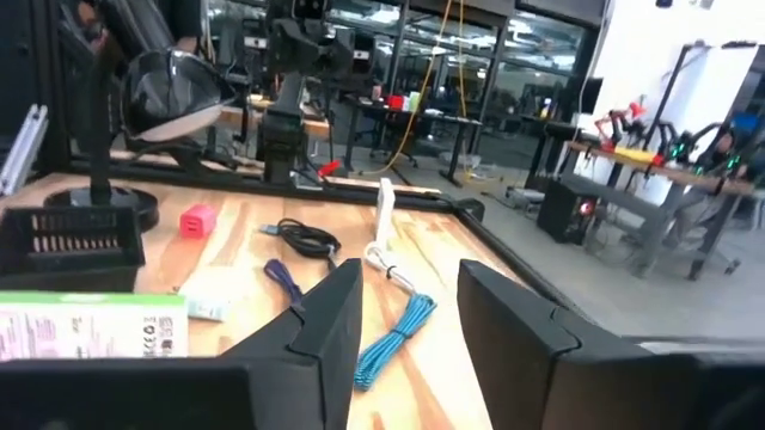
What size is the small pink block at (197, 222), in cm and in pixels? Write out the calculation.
Actual size: about 4.5 cm
Edges: (197, 204), (197, 238)
Size in the image = 238 - 204 = 34 px
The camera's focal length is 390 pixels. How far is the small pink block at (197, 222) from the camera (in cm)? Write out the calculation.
Depth = focal length * actual size / size in the image = 390 * 4.5 / 34 = 51.6 cm
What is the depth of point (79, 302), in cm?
23.0
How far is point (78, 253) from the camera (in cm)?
41.9
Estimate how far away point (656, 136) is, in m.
3.291
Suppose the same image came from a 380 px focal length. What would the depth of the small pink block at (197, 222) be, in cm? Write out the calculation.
Depth = focal length * actual size / size in the image = 380 * 4.5 / 34 = 50.3 cm
